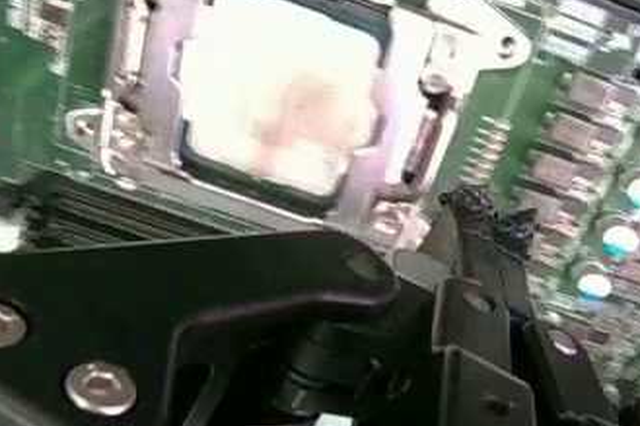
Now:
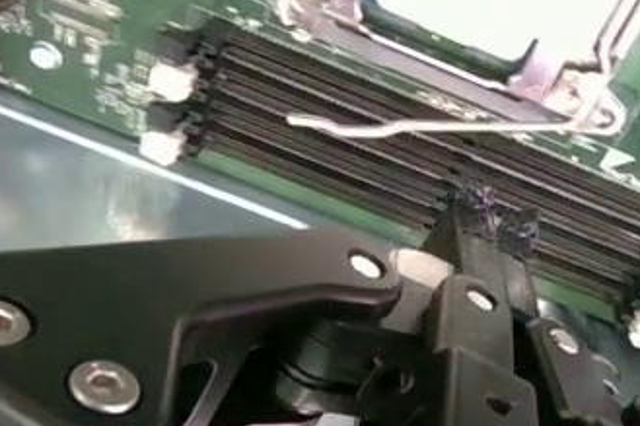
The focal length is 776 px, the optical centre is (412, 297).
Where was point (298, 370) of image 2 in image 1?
moved
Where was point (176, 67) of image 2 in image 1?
[2, 220]
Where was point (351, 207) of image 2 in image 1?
hidden
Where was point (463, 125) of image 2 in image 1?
hidden
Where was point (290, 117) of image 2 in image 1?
hidden
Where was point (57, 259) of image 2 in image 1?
on the gripper
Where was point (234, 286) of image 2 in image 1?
on the gripper
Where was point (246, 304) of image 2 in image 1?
on the gripper
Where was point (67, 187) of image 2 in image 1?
out of view
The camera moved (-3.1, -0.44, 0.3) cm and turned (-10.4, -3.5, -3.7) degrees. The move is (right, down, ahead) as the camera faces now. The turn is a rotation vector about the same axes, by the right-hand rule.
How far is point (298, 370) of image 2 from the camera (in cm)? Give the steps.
In image 1: it moved, so can't triangulate
Estimated depth ≈ 10.8 cm
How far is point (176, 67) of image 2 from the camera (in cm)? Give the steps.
In image 1: (2, 220)
Lens distortion: small
Without the rotation = (2, 220) rotated by (10.4, 3.5, 3.7) degrees = (57, 53)
Parallax in x = 57 − 176 = -119 px
Pixels from centre = 57 − 412 = -355 px
Depth = (focal length × move right − pixels from centre × move ahead) ÷ parallax = (776 × (-3.1) − (-355) × 0.3) ÷ (-119) = (-2405.6 − (-106.5)) ÷ (-119) = -2299.1 ÷ (-119) = 19.3 cm
